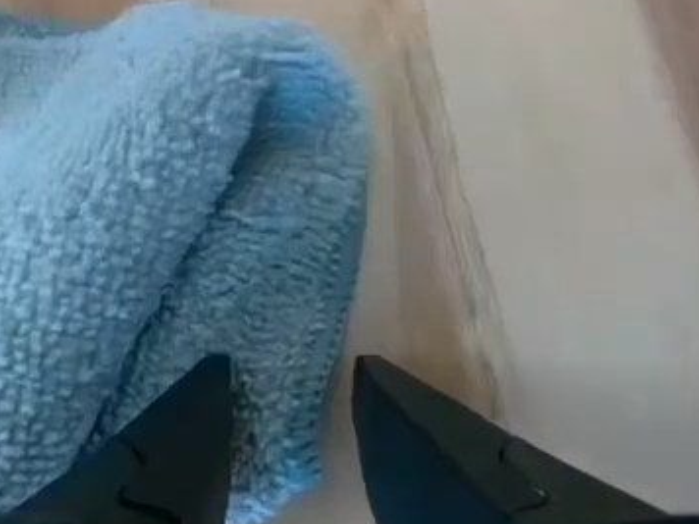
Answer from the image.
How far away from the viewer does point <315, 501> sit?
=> 10.2cm.
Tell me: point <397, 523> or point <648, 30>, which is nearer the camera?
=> Point <397, 523>.
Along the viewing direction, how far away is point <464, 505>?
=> 6.9cm.
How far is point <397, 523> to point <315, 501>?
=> 2.0cm.
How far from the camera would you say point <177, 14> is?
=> 10.5cm.
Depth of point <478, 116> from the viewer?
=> 11.2cm.
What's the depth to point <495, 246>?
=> 10.8cm.
